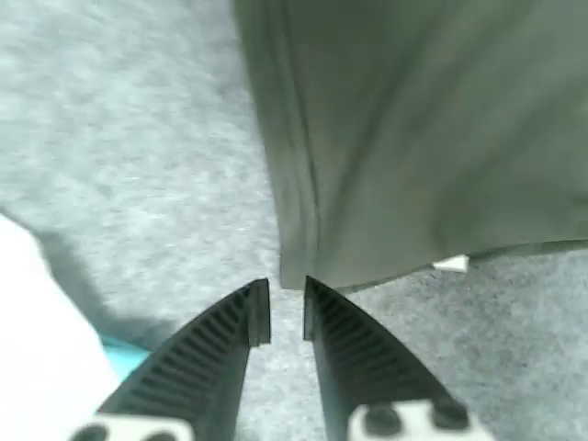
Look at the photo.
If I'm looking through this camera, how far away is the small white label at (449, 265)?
The range from the camera to the small white label at (449, 265) is 8 inches.
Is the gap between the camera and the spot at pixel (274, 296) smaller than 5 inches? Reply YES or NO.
NO
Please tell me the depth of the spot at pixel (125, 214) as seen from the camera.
Measured from the camera, the spot at pixel (125, 214) is 8 inches away.
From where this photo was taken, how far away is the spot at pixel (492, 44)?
The spot at pixel (492, 44) lies at roughly 6 inches from the camera.
